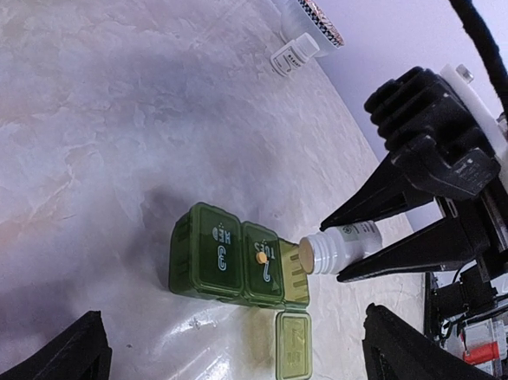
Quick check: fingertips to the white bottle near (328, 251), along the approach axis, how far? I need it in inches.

2.5

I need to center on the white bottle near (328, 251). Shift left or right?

right

